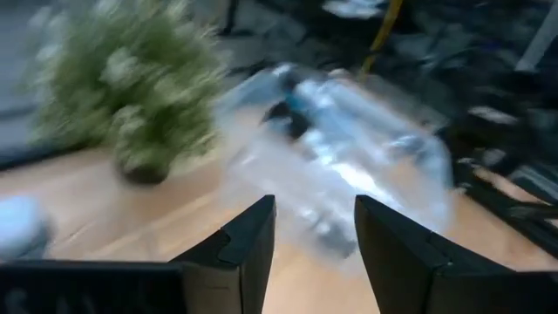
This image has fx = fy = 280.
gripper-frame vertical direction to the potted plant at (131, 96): up
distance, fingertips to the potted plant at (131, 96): 0.212 m
